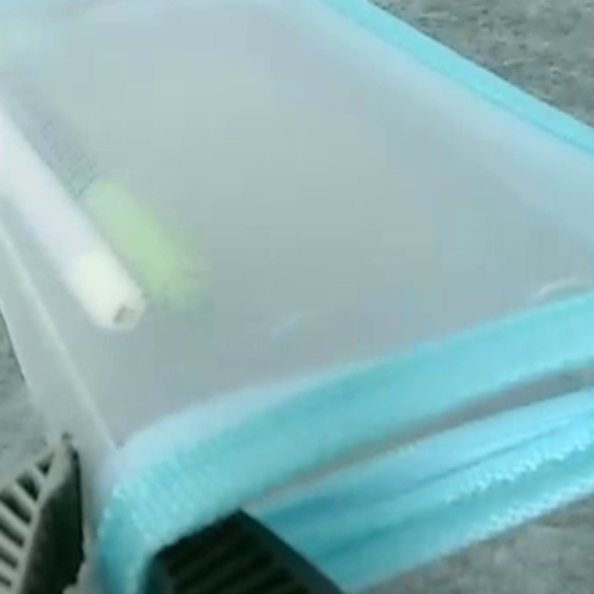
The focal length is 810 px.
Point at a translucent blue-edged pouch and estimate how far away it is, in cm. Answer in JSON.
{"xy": [324, 283], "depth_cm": 19.0}
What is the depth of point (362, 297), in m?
0.19
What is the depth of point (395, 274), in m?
0.19
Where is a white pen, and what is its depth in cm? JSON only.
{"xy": [6, 161], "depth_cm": 21.0}
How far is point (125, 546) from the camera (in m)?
0.10
